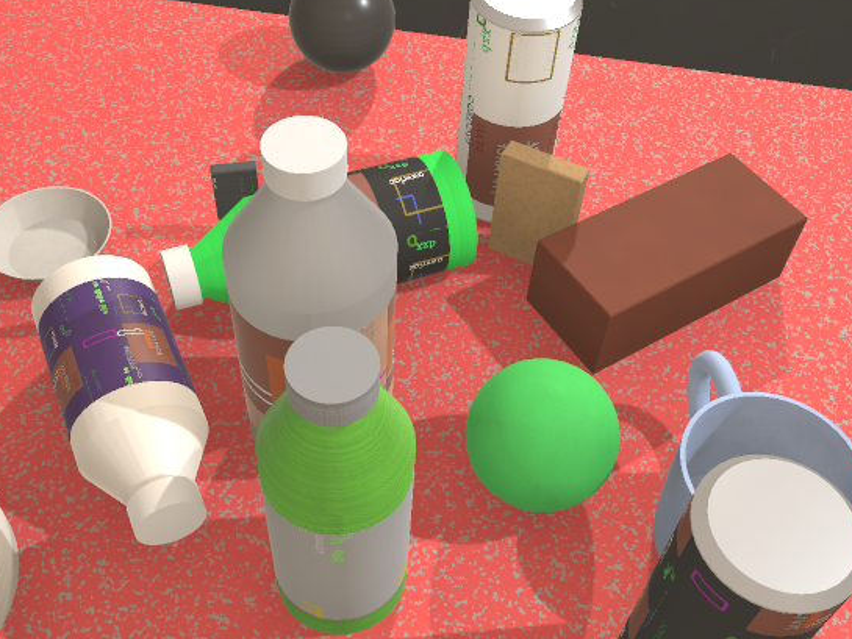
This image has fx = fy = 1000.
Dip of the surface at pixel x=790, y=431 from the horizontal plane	88°
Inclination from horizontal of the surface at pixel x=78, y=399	43°
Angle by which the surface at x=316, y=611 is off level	90°
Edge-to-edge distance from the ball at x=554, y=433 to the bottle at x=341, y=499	0.038 meters
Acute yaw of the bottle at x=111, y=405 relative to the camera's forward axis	29°
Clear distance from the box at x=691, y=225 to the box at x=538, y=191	0.004 meters
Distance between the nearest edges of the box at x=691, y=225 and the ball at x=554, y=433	0.033 meters
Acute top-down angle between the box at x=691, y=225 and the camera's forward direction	54°
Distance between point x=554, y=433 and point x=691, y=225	0.158 meters
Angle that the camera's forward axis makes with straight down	39°
